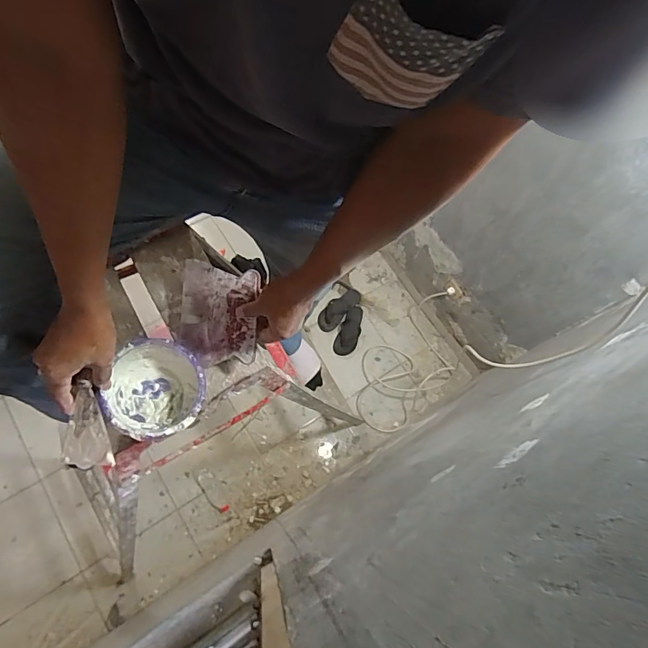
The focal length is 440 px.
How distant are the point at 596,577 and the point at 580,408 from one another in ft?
1.263

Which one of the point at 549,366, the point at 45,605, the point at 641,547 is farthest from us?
the point at 45,605

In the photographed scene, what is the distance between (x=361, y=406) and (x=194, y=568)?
97.3 cm

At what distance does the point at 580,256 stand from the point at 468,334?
2.531 feet

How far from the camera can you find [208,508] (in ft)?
6.057

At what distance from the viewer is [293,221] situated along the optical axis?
546 millimetres

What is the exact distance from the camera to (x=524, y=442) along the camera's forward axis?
0.551 meters

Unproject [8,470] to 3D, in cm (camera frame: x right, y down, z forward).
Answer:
(-129.6, 60.1, 179.7)

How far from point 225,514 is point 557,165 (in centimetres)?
176.2

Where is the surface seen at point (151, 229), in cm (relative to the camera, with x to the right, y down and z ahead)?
(-20.4, -11.2, 51.8)

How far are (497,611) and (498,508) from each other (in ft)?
0.531

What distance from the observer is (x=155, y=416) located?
608mm

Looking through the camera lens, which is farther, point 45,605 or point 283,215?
point 45,605

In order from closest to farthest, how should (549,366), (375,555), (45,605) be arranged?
(375,555) → (549,366) → (45,605)

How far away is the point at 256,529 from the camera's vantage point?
1.838 metres

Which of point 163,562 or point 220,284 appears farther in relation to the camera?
point 163,562

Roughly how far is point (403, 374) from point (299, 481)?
709mm

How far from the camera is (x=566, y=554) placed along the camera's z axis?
0.266 meters

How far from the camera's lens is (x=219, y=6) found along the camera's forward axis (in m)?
0.270

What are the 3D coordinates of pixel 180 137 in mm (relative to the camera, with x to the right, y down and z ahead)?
(-141, -183, 431)

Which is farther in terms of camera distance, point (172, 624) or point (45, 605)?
point (45, 605)

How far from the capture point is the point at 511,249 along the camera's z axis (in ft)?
5.029

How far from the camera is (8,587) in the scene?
1.674 metres
